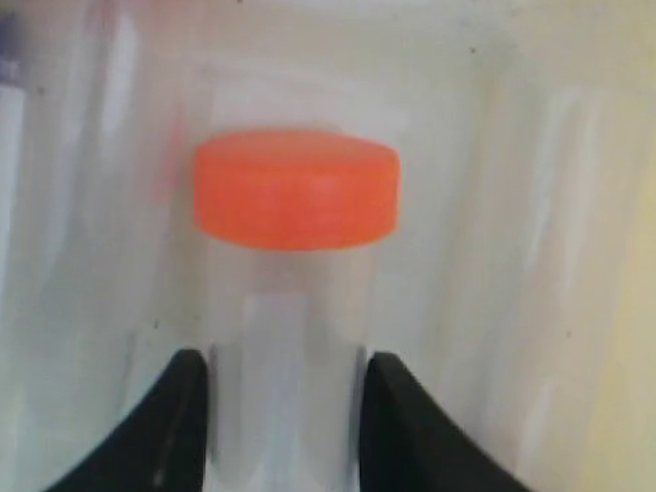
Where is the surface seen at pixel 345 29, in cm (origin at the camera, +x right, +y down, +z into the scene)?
(0.3, -4.0, 12.2)

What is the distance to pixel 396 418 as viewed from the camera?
0.309ft

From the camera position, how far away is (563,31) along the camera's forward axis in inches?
5.13

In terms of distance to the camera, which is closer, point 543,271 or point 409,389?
point 409,389

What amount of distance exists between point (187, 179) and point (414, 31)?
5.1cm

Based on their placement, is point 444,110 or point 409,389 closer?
point 409,389

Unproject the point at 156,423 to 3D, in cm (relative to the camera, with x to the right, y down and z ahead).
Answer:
(-2.3, 2.4, 8.9)

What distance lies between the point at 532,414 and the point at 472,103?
69mm

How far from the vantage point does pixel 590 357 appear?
0.495 feet

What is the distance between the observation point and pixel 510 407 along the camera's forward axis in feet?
0.488

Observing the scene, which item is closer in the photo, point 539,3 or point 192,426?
point 192,426

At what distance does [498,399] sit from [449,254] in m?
0.035

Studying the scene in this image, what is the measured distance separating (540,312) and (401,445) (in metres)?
0.068

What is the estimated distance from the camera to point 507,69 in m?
0.130

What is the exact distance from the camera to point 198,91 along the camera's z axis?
0.119 metres

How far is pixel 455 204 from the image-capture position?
135mm

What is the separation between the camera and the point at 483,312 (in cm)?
14.2
